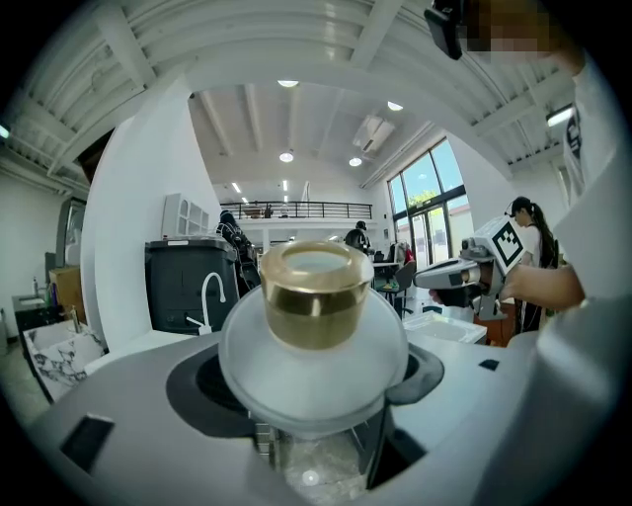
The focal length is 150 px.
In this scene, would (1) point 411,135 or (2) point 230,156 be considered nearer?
(1) point 411,135

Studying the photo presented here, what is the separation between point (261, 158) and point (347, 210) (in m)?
4.028

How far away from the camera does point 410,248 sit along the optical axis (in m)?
4.670

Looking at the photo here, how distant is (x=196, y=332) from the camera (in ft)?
2.120

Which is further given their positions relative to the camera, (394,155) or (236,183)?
(236,183)

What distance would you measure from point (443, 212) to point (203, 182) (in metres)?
5.787

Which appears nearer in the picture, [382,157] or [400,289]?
[400,289]

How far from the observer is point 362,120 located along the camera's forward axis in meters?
3.565

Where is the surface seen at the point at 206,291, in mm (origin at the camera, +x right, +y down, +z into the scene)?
(-589, 215, 714)

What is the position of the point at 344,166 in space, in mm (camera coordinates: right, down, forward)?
(1340, -3691, 5811)

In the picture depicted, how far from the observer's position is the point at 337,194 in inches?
233.48

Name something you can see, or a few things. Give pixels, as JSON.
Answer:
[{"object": "gold cap", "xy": [313, 295]}, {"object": "frosted white bottle", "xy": [311, 356]}]

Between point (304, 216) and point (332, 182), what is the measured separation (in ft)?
6.212

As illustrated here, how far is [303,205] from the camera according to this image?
5798 millimetres

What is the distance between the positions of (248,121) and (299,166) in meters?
2.509

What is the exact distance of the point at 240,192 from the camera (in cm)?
544.8

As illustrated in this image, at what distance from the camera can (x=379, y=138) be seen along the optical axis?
3.991 m

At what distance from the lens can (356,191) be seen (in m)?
6.077
